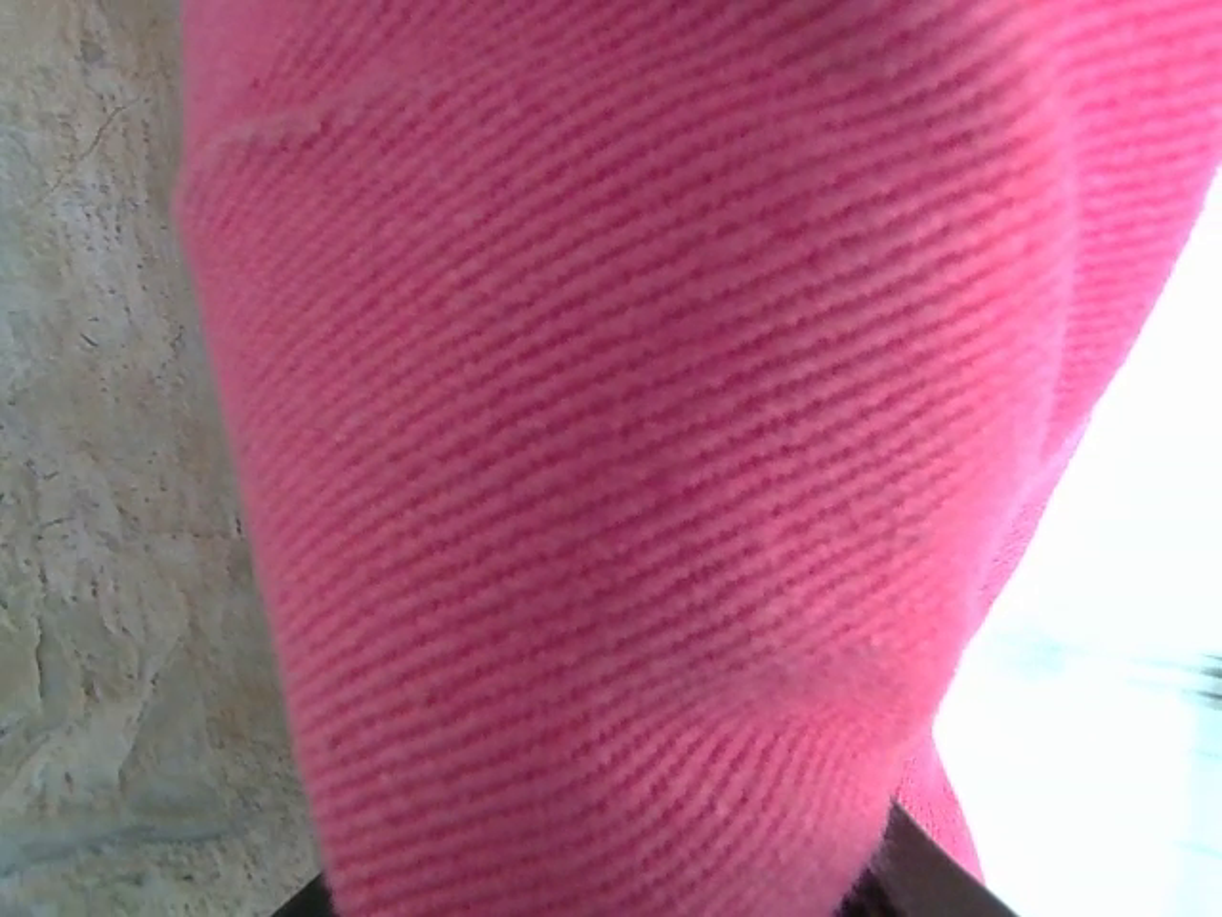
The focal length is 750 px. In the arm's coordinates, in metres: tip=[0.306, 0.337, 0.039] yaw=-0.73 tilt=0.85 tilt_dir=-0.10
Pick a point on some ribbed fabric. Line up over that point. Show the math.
Ribbed fabric: at (669, 344)
Going straight down, the gripper lands at: (473, 674)
Error right in the image ≈ -0.027 m, after correcting for the viewing angle (in raw pixels, the point is right of the landing spot)
Error up in the image ≈ 0.043 m
Image right, in the arm's axes = (cos(yaw), sin(yaw)) = (cos(-0.73), sin(-0.73)) = (0.745, -0.667)
Image up, in the arm's axes = (-sin(yaw), cos(yaw)) = (0.667, 0.745)
Move = error right × image right + error up × image up = -0.027 × (0.745, -0.667) + 0.043 × (0.667, 0.745) = (0.009, 0.050) m
New position = tip + move = (0.306, 0.337) + (0.009, 0.050) = (0.315, 0.387) m
Distance to move = √(0.009² + 0.050²) = 0.051 m
Lined up before moving (within 0.02 m)? 0.051 ≥ 0.02, so no
